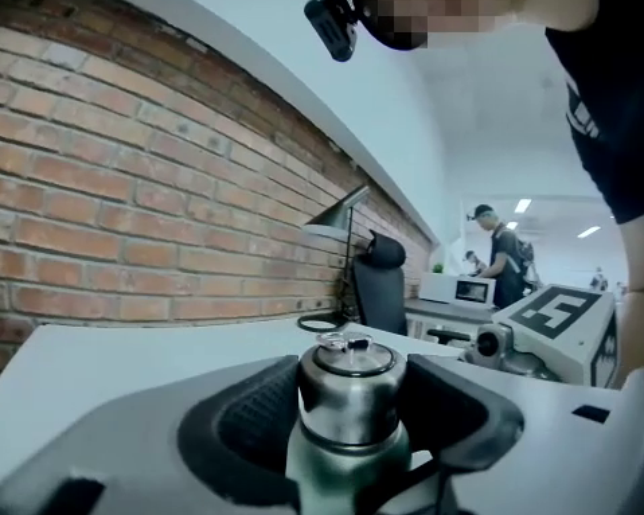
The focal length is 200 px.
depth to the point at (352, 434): 7.4 cm.
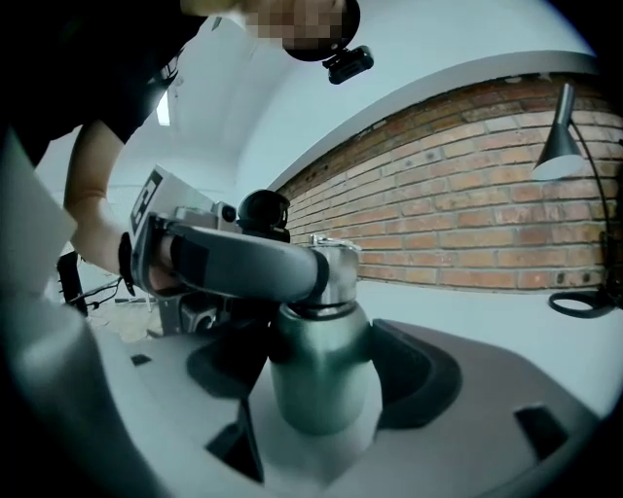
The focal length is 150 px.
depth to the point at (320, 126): 64.3 cm.
